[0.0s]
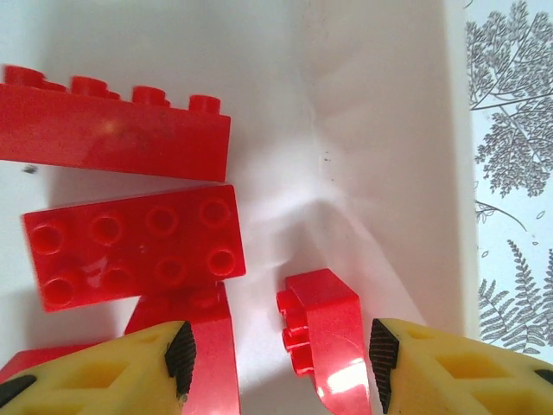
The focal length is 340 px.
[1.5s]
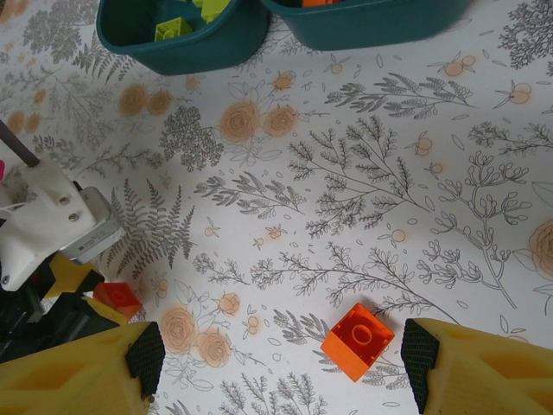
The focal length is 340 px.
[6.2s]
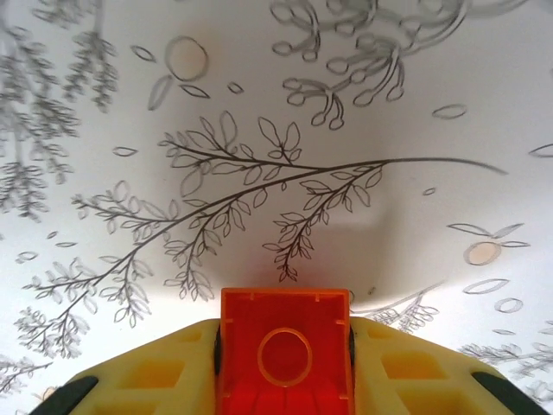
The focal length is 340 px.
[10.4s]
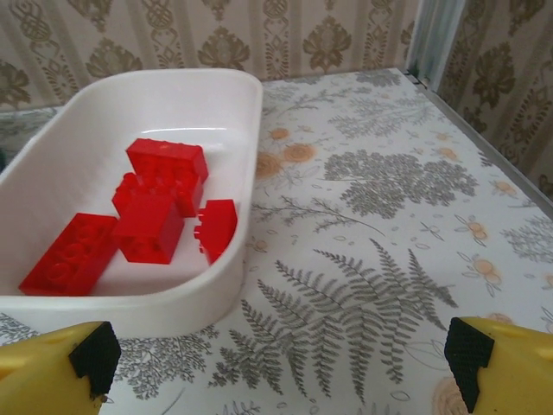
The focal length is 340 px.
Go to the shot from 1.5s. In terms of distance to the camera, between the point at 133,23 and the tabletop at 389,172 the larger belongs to the point at 133,23.
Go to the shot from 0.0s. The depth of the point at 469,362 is 0.070 meters.
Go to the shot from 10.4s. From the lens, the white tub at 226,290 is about 0.190 meters away.
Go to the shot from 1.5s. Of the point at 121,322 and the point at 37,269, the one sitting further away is the point at 121,322.
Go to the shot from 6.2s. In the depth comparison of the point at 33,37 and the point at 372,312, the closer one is the point at 33,37.
